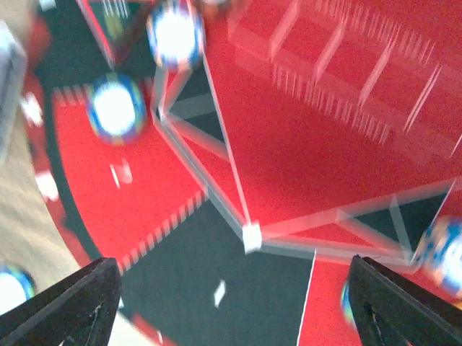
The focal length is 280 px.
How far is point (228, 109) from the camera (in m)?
0.20
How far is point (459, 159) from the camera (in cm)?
19.3
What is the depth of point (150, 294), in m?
0.20
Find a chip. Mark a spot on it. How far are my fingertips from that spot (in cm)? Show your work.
Where the fingertips would meet: pixel (234, 274), depth ≈ 9.5 cm
Chip: pixel (175, 24), depth ≈ 19.7 cm
Forward = object depth − fingertip depth = 19.7 − 9.5 = 10.2 cm
Right of the fingertips ≈ -3.9 cm
Down from the fingertips ≈ -13.9 cm
Distance = √(forward² + right² + down²) = √(10.2² + (-3.9)² + (-13.9)²) = 17.7 cm
